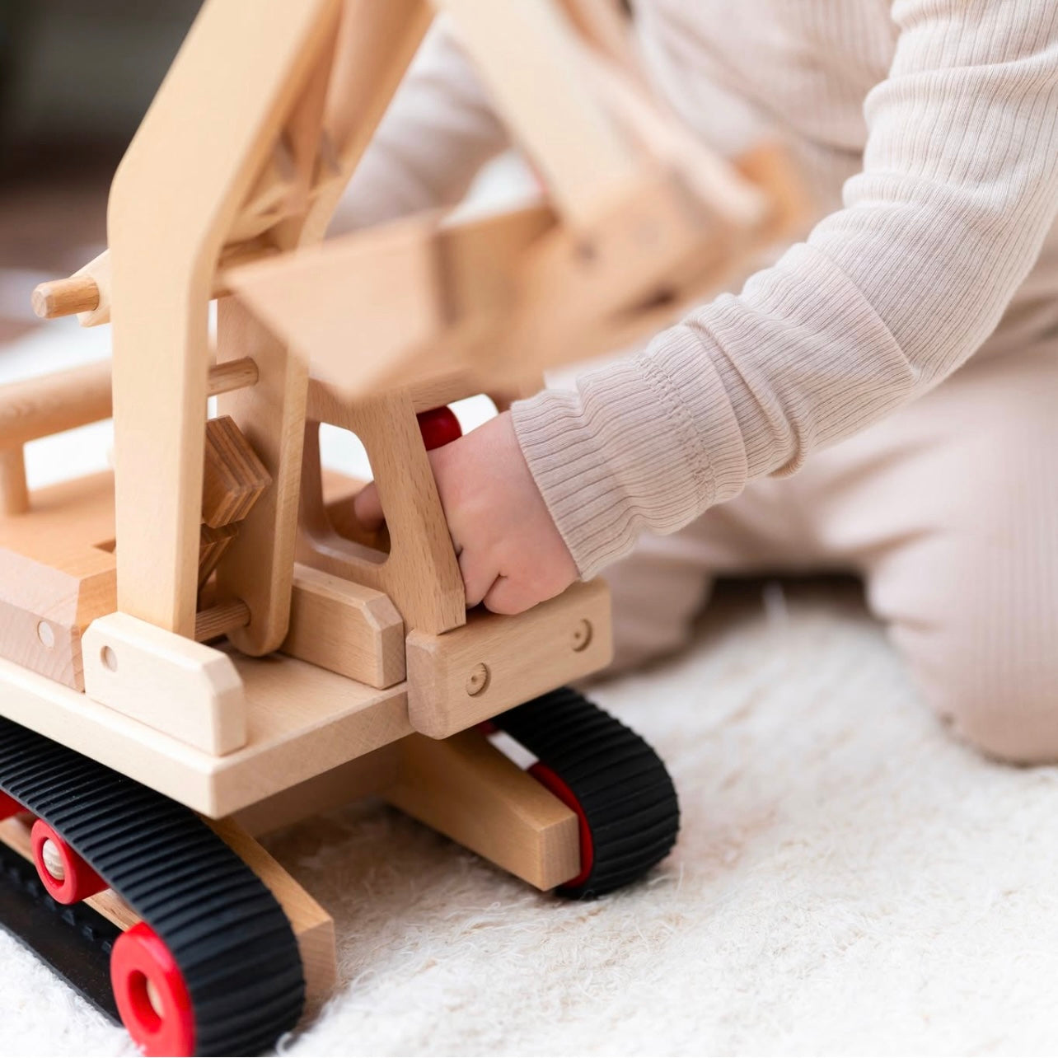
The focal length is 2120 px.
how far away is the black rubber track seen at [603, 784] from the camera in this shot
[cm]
71.3 centimeters.
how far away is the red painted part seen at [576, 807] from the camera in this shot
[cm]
71.4 centimeters.
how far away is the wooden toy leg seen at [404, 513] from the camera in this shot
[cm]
66.8 centimeters.
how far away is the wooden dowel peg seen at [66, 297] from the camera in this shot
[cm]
66.2 centimeters.
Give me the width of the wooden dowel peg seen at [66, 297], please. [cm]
1.2 centimeters.
